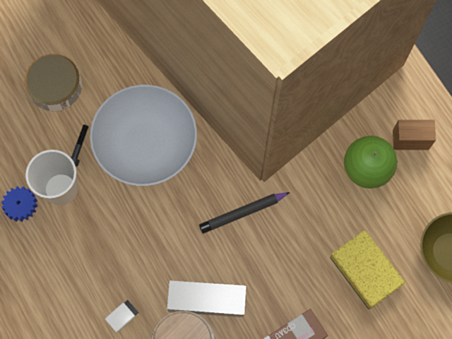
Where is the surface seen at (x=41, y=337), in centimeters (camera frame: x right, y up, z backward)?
(-26.8, -24.4, -130.1)

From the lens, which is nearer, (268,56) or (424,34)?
(268,56)

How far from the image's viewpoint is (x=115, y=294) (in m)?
1.320

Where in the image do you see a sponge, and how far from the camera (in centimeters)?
[366, 269], 130.4 centimeters

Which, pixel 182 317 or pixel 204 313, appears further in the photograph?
pixel 204 313

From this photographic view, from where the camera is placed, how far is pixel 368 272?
1.303 m

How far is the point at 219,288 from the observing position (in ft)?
4.234

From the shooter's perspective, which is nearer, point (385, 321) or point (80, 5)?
point (385, 321)

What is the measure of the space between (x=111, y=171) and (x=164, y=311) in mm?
221

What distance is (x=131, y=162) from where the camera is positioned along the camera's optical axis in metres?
1.373

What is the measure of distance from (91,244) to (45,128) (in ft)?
0.654

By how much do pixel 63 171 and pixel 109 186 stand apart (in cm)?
7.4

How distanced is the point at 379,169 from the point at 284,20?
0.386 metres

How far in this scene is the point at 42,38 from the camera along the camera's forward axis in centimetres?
143.6

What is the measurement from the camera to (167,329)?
1.189 metres

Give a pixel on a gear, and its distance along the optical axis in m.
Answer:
[15, 205], 1.339 m

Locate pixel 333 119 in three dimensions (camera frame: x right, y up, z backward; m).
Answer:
(0.164, 0.076, -1.369)

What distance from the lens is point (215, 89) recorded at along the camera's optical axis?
1218 mm

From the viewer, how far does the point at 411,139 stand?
1341mm
